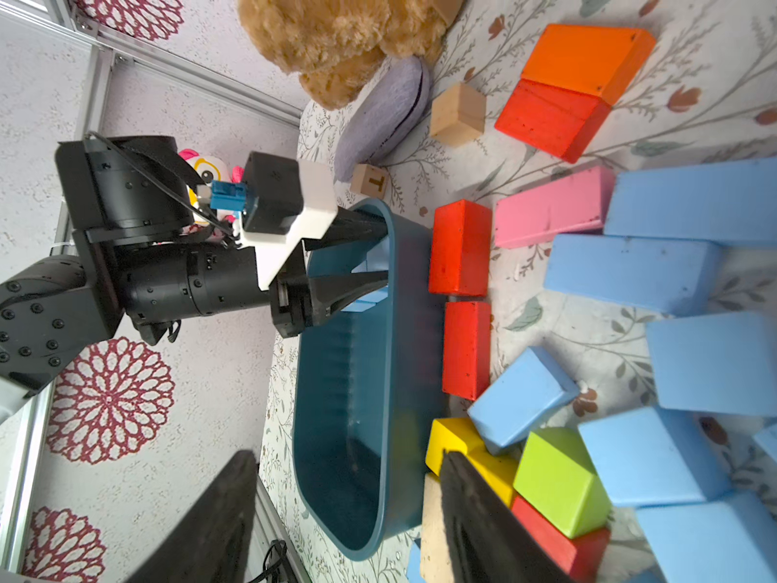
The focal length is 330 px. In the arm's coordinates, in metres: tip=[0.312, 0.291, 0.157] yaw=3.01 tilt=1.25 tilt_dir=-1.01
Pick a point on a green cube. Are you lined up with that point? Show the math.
Green cube: at (557, 482)
Spot straight below the gripper: (580, 454)
Offset right in the picture ≈ -0.013 m
Offset up in the picture ≈ -0.012 m
Picture right, in the arm's axes = (cos(yaw), sin(yaw)) = (cos(3.01), sin(3.01)) = (-0.991, 0.131)
Picture up, in the arm's axes = (-sin(yaw), cos(yaw)) = (-0.131, -0.991)
Move = offset right × picture right + offset up × picture up = -0.013 × (-0.991, 0.131) + (-0.012) × (-0.131, -0.991) = (0.014, 0.010) m
Goal = tip + move = (0.312, 0.291) + (0.014, 0.010) = (0.326, 0.301) m
Distance to move = √(0.014² + 0.010²) = 0.017 m
Lined up (within 0.02 m)? 0.017 < 0.02, so yes
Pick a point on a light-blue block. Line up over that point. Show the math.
Light-blue block: at (654, 274)
Spot straight below the gripper: (580, 454)
Offset right in the picture ≈ 0.038 m
Offset up in the picture ≈ 0.070 m
Picture right, in the arm's axes = (cos(yaw), sin(yaw)) = (cos(3.01), sin(3.01)) = (-0.991, 0.131)
Picture up, in the arm's axes = (-sin(yaw), cos(yaw)) = (-0.131, -0.991)
Move = offset right × picture right + offset up × picture up = 0.038 × (-0.991, 0.131) + 0.070 × (-0.131, -0.991) = (-0.047, -0.064) m
Goal = tip + move = (0.312, 0.291) + (-0.047, -0.064) = (0.265, 0.227) m
Distance to move = √((-0.047)² + (-0.064)²) = 0.079 m
Lined up before moving (within 0.02 m)? 0.079 ≥ 0.02, so no
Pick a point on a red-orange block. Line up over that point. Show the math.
Red-orange block: at (460, 249)
Spot straight below the gripper: (580, 454)
Offset right in the picture ≈ -0.048 m
Offset up in the picture ≈ 0.113 m
Picture right, in the arm's axes = (cos(yaw), sin(yaw)) = (cos(3.01), sin(3.01)) = (-0.991, 0.131)
Picture up, in the arm's axes = (-sin(yaw), cos(yaw)) = (-0.131, -0.991)
Move = offset right × picture right + offset up × picture up = -0.048 × (-0.991, 0.131) + 0.113 × (-0.131, -0.991) = (0.033, -0.118) m
Goal = tip + move = (0.312, 0.291) + (0.033, -0.118) = (0.345, 0.173) m
Distance to move = √(0.033² + (-0.118)²) = 0.123 m
Lined up before moving (within 0.02 m)? 0.123 ≥ 0.02, so no
